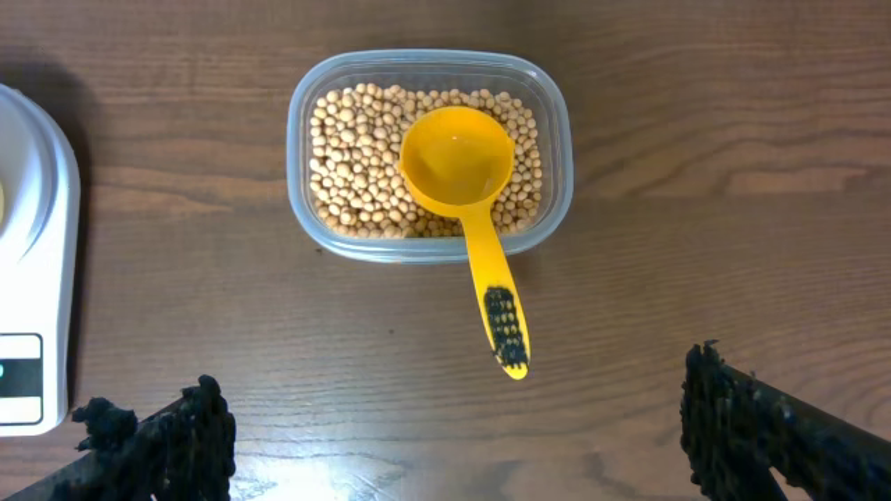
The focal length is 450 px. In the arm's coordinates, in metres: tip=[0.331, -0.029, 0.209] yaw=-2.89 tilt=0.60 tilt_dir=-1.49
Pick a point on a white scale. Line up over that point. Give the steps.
White scale: at (38, 166)
Spot straight below the gripper: (407, 349)
Gap right in the picture ~ -0.223 m
Gap up in the picture ~ 0.110 m
Picture right, in the arm's axes = (cos(yaw), sin(yaw)) = (cos(-2.89), sin(-2.89)) = (-0.969, -0.249)
Picture up, in the arm's axes = (-sin(yaw), cos(yaw)) = (0.249, -0.969)
Move = gap right * picture right + gap up * picture up = -0.223 * (-0.969, -0.249) + 0.110 * (0.249, -0.969) = (0.243, -0.051) m
Target = tip + move = (0.331, -0.029) + (0.243, -0.051) = (0.574, -0.080) m
Length of the move = sqrt(0.243**2 + (-0.051)**2) = 0.248 m
Lined up before moving (within 0.02 m)? 0.248 >= 0.02, so no
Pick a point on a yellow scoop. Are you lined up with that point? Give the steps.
Yellow scoop: at (455, 164)
Spot straight below the gripper: (407, 349)
Gap right in the picture ~ 0.026 m
Gap up in the picture ~ 0.112 m
Picture right, in the arm's axes = (cos(yaw), sin(yaw)) = (cos(-2.89), sin(-2.89)) = (-0.969, -0.249)
Picture up, in the arm's axes = (-sin(yaw), cos(yaw)) = (0.249, -0.969)
Move = gap right * picture right + gap up * picture up = 0.026 * (-0.969, -0.249) + 0.112 * (0.249, -0.969) = (0.003, -0.115) m
Target = tip + move = (0.331, -0.029) + (0.003, -0.115) = (0.334, -0.144) m
Length of the move = sqrt(0.003**2 + (-0.115)**2) = 0.115 m
Lined up (within 0.02 m)? 0.115 >= 0.02, so no
